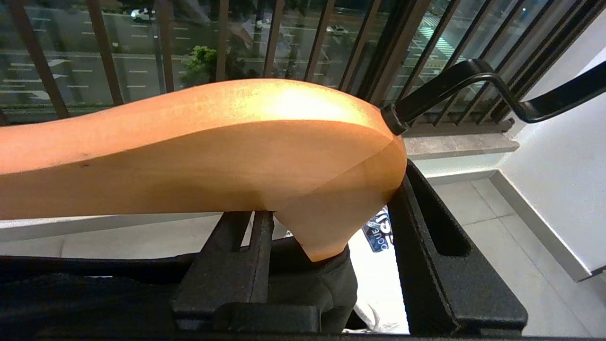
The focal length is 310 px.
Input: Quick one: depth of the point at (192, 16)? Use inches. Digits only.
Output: 28.1
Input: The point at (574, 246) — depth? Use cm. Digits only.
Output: 135.1
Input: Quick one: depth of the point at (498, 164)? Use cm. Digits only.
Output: 158.8
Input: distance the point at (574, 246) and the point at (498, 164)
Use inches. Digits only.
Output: 18.9
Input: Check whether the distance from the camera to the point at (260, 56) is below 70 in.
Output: Yep
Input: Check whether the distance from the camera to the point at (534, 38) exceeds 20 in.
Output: Yep
